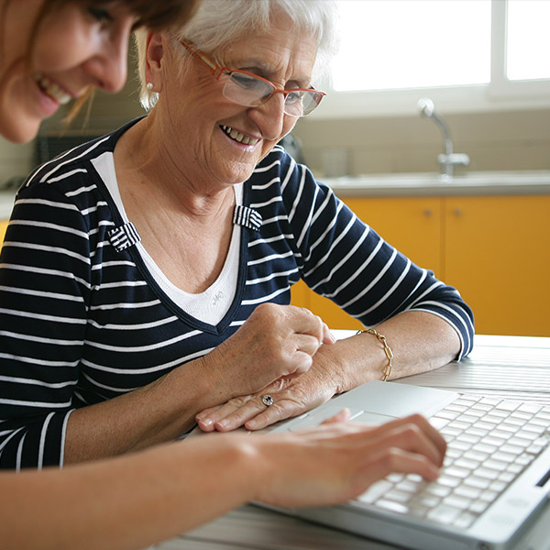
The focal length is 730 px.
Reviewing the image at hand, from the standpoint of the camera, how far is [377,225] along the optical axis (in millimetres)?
2938

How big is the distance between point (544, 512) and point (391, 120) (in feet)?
10.2

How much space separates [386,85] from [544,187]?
49.6 inches

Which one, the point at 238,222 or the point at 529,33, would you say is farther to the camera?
the point at 529,33

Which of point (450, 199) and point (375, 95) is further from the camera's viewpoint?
point (375, 95)

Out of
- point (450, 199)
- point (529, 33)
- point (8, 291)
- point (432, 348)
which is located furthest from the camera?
point (529, 33)

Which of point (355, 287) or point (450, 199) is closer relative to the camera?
point (355, 287)

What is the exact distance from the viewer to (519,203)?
2746mm

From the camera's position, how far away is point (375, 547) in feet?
2.07

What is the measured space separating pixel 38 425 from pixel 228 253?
0.44 metres

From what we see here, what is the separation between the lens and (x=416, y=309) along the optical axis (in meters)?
1.37

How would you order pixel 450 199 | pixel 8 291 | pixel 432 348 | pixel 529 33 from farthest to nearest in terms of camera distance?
1. pixel 529 33
2. pixel 450 199
3. pixel 432 348
4. pixel 8 291

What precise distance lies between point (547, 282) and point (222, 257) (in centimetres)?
189

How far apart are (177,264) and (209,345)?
143 mm

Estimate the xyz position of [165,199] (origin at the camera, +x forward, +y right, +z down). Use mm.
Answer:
(1226, -184, -127)

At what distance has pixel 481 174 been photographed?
3.41m

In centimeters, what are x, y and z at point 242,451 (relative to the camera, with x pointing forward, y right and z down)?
(59, -3, 14)

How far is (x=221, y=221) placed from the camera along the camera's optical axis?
1308 millimetres

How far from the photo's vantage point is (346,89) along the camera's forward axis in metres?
3.77

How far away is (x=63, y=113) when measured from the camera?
144 inches

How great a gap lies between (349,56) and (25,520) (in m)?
3.49

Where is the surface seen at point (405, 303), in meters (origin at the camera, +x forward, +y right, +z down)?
(1.42, 0.25, 0.06)

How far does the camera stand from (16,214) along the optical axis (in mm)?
1088
